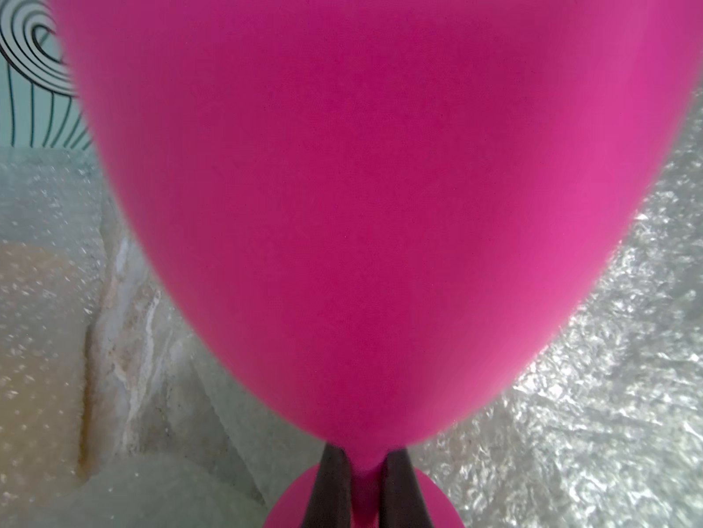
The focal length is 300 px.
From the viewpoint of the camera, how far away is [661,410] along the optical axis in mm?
125

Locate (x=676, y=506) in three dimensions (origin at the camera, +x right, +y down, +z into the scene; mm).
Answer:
(134, 93, 115)

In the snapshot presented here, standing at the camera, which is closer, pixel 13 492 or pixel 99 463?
pixel 13 492

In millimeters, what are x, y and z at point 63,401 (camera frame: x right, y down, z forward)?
(-183, 82, 193)

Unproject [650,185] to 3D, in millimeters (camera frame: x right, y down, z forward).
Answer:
(161, -40, 154)

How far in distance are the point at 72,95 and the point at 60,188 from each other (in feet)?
0.482

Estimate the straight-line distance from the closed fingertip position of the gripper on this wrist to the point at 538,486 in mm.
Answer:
101

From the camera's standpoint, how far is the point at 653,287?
14.0 cm

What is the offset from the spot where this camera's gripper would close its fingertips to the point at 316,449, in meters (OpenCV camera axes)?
(-0.023, 0.048, 0.074)

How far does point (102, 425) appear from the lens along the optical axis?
22.5 cm

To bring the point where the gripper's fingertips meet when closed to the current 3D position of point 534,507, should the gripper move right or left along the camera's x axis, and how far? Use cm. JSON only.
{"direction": "right", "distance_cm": 8.0}

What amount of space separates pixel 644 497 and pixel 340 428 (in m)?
0.143

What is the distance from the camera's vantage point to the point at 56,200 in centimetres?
25.6

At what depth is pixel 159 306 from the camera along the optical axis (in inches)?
9.78

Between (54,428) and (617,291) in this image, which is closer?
(617,291)

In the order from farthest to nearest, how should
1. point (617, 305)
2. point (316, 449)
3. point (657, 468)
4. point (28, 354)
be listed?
1. point (28, 354)
2. point (316, 449)
3. point (617, 305)
4. point (657, 468)

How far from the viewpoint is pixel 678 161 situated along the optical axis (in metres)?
0.154

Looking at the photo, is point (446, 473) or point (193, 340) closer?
point (446, 473)

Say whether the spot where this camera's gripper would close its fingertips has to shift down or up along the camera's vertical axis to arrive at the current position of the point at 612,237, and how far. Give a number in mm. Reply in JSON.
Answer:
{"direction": "up", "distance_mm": 64}

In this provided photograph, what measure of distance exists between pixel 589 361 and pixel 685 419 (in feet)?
0.126

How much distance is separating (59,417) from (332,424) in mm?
214

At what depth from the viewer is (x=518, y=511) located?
13.1 cm

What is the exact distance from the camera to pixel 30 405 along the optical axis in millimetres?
181

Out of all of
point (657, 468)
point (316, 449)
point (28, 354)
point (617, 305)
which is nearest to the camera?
point (657, 468)

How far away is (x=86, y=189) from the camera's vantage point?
10.92 inches

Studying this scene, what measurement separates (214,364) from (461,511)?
0.173 m

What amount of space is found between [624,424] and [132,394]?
1.005ft
